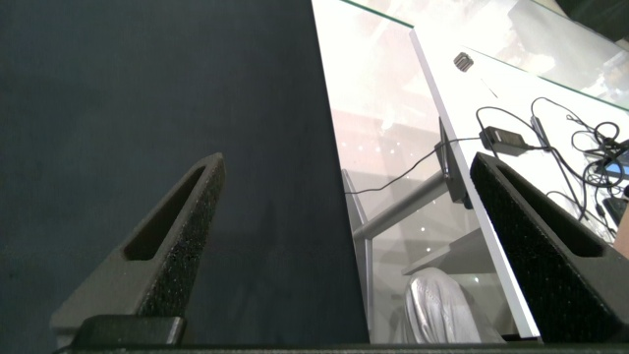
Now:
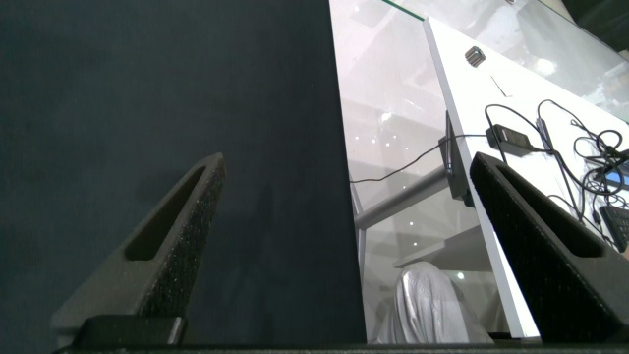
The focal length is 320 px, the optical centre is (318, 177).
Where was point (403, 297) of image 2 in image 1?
[413, 305]
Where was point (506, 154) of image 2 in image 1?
[501, 155]
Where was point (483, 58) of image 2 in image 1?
[471, 63]
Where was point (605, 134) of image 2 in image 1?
[602, 126]
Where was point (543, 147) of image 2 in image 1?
[540, 144]
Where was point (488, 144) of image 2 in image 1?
[483, 146]
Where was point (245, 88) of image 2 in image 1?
[238, 112]
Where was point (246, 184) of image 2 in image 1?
[244, 204]
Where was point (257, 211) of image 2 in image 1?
[255, 230]
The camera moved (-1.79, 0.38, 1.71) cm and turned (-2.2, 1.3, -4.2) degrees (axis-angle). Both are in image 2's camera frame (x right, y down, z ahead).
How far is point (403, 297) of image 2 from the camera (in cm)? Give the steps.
Same point in image 1: (413, 305)
Lens distortion: small
Without the rotation = (413, 305) rotated by (2.2, -1.3, 4.2) degrees = (395, 296)
Parallax in x = 395 − 403 = -8 px, too small to triangulate
Depth by eye ≈ 83.4 cm
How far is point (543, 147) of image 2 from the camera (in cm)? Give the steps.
Same point in image 1: (540, 144)
Lens distortion: small
Without the rotation = (540, 144) rotated by (2.2, -1.3, 4.2) degrees = (532, 148)
Parallax in x = 532 − 543 = -11 px
Pixels from centre = 532 − 318 = 214 px
Depth = (focal length × move right − pixels from centre × move ahead) / parallax = (320 × (-1.79) − 214 × 1.71) / (-11) = (-572.8 − 365.94) / (-11) = -938.74 / (-11) = 85.3 cm
